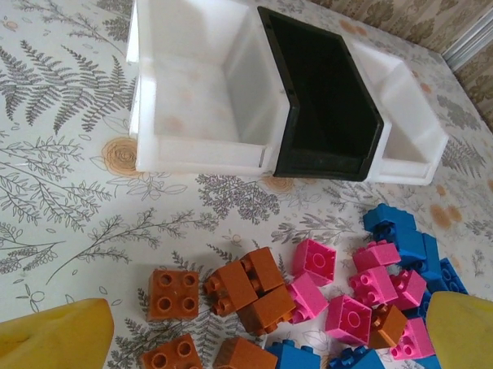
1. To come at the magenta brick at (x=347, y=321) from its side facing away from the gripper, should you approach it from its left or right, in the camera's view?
right
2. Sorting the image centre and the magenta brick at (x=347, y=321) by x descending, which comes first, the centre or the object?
the object
